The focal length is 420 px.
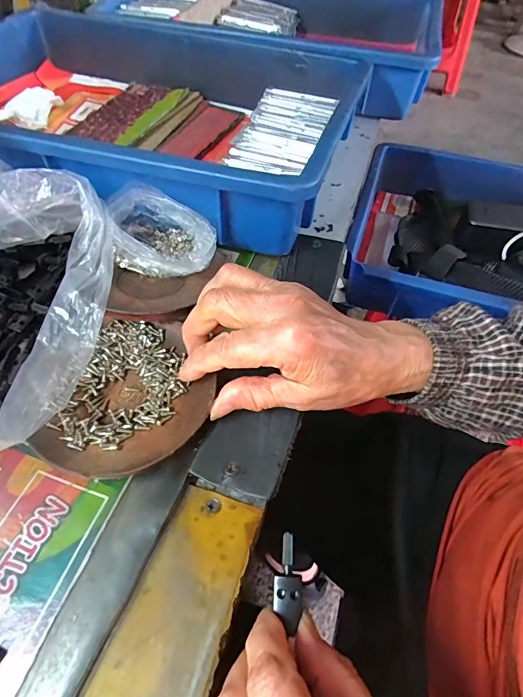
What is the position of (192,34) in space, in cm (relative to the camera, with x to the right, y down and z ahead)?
(-8.2, -37.2, 47.9)

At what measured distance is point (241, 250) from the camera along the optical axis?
0.353 metres

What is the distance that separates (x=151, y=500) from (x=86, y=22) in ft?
1.896

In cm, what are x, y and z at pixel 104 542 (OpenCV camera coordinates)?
(-8.1, 10.0, 21.8)

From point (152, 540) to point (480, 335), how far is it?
230mm

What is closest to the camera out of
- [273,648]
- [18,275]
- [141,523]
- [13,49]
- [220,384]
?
[273,648]

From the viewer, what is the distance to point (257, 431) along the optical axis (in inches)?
9.95

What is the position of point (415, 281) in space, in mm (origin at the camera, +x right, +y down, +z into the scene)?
(161, -70, 436)

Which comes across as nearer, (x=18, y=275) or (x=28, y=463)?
(x=28, y=463)

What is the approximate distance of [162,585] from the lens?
21.0 cm

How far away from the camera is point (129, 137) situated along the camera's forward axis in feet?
1.410

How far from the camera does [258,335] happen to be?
0.738 feet

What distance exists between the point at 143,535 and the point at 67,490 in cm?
5.3

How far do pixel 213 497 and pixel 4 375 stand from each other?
0.158 meters

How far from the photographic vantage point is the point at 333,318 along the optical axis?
24.1cm

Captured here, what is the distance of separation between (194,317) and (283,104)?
1.168 ft

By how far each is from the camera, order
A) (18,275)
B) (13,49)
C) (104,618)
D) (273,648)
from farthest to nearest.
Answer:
1. (13,49)
2. (18,275)
3. (104,618)
4. (273,648)

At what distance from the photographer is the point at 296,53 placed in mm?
459

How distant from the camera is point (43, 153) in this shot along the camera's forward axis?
1.024 ft

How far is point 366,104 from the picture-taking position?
51.1 centimetres

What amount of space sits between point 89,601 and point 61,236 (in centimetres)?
25.2

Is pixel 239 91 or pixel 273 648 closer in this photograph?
pixel 273 648

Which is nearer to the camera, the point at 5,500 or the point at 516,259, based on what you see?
the point at 5,500
